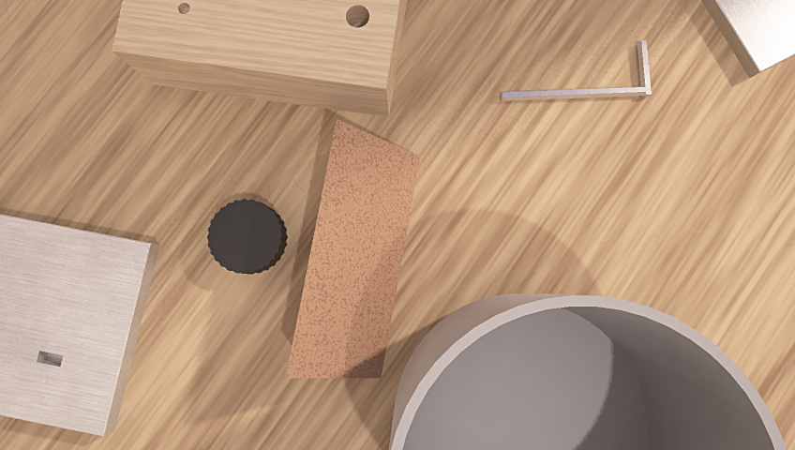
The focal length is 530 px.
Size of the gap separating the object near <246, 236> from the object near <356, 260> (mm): 20 mm
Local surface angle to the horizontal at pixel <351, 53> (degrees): 0°
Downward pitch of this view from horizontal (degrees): 83°
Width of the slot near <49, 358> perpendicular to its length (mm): 5 mm
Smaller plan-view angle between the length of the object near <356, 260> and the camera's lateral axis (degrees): 80°
